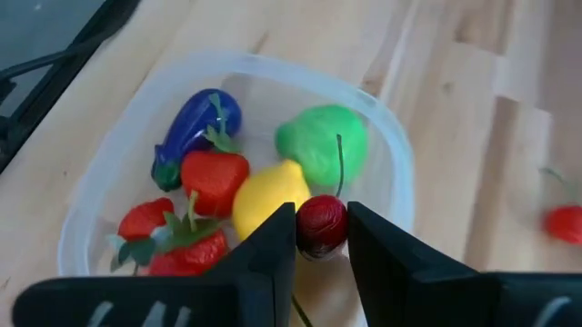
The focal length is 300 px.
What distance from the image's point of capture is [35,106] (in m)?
0.212

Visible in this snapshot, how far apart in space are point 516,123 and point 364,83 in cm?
12.1

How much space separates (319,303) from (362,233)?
115mm

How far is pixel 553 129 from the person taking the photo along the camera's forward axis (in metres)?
0.227

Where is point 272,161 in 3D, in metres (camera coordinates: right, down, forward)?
(-0.017, -0.003, 0.208)

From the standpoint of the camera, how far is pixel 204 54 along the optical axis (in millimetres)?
235

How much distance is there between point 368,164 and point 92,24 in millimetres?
246

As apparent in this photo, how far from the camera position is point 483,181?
0.211 meters

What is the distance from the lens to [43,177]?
0.198 m

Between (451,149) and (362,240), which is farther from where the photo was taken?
(451,149)

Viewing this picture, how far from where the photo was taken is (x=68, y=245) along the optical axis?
185 mm

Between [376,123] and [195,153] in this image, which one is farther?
[376,123]

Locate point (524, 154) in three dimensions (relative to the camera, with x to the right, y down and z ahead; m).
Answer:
(0.170, -0.008, 0.219)

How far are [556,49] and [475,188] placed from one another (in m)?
0.158

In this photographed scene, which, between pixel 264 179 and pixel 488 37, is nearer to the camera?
pixel 264 179

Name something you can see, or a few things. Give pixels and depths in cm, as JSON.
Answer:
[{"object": "dark red cherry", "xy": [322, 223], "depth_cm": 9.6}, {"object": "purple eggplant", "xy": [195, 132], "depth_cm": 17.0}, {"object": "tupperware", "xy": [387, 163], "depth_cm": 21.2}, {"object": "yellow lemon", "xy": [266, 202], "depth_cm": 15.2}]

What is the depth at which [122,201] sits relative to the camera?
0.640ft

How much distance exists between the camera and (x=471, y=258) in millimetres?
193
